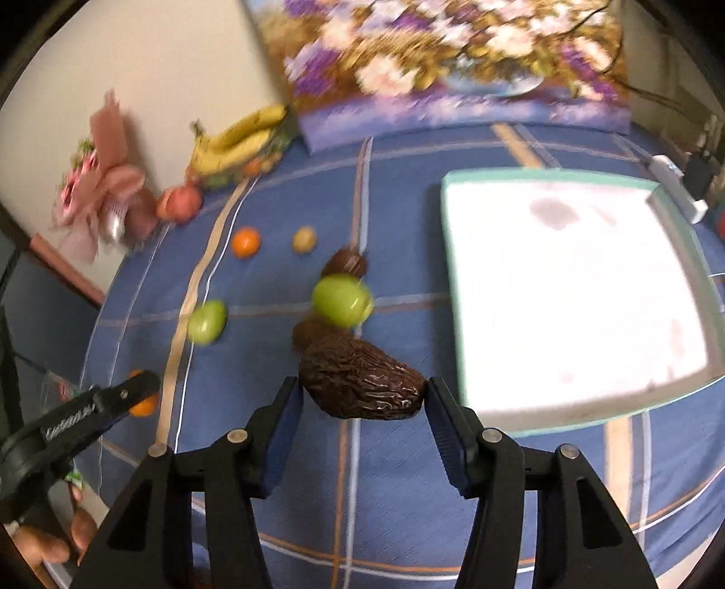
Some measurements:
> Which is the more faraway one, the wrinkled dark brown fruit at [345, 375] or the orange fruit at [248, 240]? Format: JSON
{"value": "orange fruit"}
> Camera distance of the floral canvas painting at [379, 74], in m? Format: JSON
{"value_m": 0.289}
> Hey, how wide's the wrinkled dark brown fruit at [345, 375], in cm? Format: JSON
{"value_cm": 3.3}
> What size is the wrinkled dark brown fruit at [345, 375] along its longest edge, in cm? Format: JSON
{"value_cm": 5.5}
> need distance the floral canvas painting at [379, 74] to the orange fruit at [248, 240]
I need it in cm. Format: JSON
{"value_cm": 30.0}
